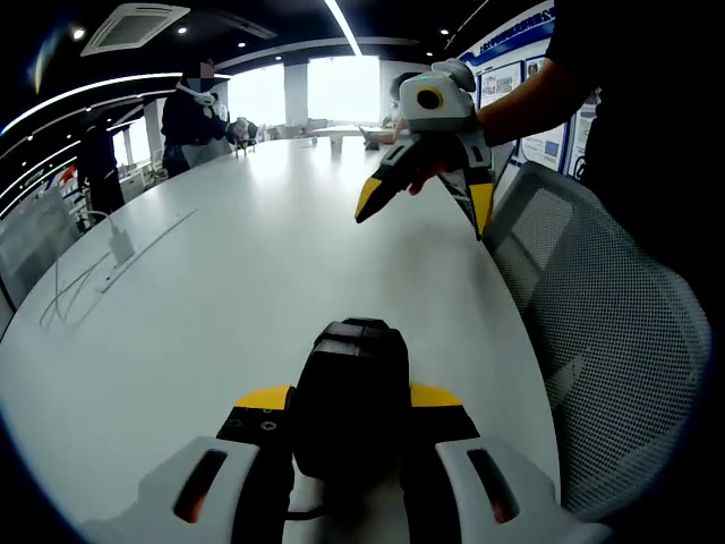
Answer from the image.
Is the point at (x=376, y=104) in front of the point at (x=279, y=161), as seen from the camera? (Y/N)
N.

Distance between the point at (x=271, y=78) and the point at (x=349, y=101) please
202.8 cm.

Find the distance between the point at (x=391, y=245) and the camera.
32.1 cm.

